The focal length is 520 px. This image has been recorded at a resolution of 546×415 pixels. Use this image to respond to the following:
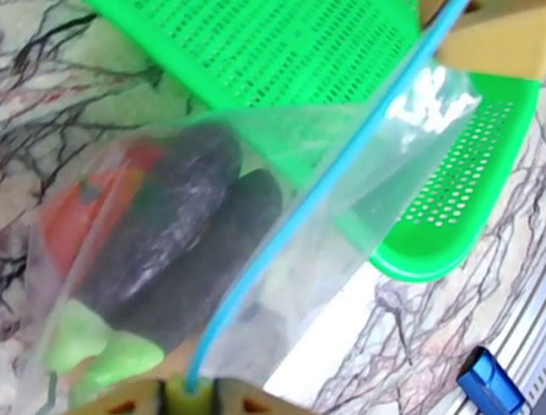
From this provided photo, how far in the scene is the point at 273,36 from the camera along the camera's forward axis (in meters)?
0.42

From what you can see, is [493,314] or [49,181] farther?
[493,314]

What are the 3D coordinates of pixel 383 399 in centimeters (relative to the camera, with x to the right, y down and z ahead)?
(10.4, 17.5, 43.5)

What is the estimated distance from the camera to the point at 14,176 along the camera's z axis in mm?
348

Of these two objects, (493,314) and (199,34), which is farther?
(493,314)

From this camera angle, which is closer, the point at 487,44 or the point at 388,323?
the point at 487,44

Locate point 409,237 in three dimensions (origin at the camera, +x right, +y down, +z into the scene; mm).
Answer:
(104, 24, 383)

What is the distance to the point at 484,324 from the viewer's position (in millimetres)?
484

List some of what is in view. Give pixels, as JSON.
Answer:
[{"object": "orange-red tomato", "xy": [80, 214]}, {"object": "thin light-blue zipper", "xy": [319, 188]}]

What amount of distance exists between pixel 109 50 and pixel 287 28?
5.90 inches

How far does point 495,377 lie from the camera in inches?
18.66

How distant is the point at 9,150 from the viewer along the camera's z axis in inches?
13.70

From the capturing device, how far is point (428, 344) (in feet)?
1.50

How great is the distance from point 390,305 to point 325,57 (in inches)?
8.79

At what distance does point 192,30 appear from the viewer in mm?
390

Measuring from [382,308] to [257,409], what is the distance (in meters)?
0.38

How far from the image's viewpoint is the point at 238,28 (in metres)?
0.40

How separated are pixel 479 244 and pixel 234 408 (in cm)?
45.6
